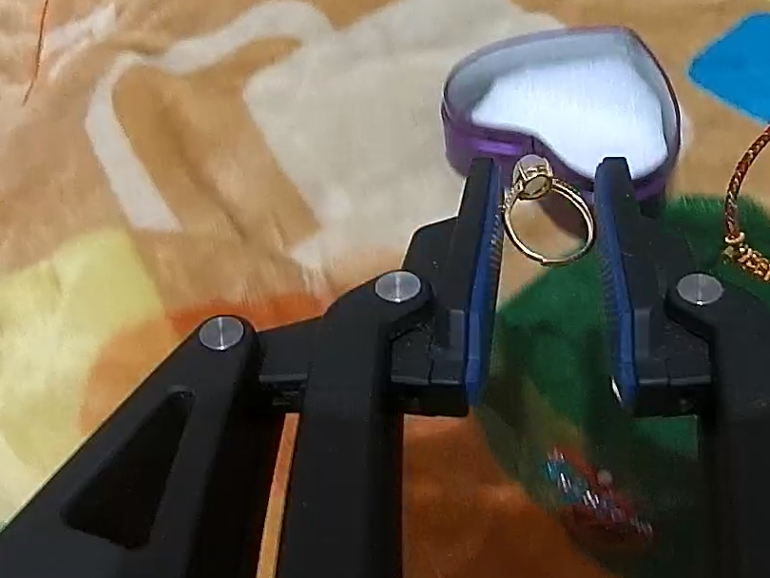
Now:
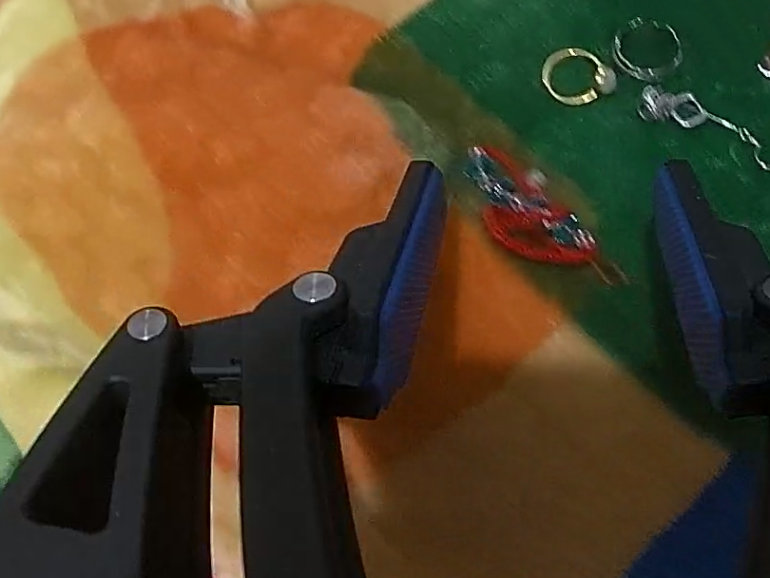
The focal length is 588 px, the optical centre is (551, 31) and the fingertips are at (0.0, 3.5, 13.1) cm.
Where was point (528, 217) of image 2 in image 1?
[600, 515]
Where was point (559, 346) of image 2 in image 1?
out of view
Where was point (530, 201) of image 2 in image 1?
[602, 499]
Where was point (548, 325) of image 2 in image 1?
out of view
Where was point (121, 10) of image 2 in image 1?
[205, 288]
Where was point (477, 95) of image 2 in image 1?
[552, 400]
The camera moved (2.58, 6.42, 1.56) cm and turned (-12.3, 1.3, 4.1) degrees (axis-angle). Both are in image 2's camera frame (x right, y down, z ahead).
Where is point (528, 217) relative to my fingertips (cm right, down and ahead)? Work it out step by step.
In image 1: (600, 515)
Lens distortion: too large to triangulate
Depth by eye ≈ 14.4 cm
Right of the camera = (x − centre x) × depth / focal length = (528 − 551) × 14.4 / 588 = -0.6 cm
Down from the camera = (y − centre y) × depth / focal length = (217 − 31) × 14.4 / 588 = 4.6 cm
Offset = (right, down, depth) − fingertips = (-0.6, 4.6, 14.4) − (0.0, 3.5, 13.1) = (-0.6, 1.1, 1.3) cm
Between the fingers? maybe
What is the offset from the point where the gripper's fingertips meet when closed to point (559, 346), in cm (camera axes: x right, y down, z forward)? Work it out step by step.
In image 1: out of view, so can't triangulate
Depth by eye ≈ 11.8 cm
Right of the camera ≈ 0.2 cm
Down from the camera ≈ 7.1 cm
Offset = (right, down, depth) − fingertips = (0.2, 7.1, 11.8) − (0.0, 3.5, 13.1) = (0.2, 3.6, -1.3) cm
Between the fingers? no
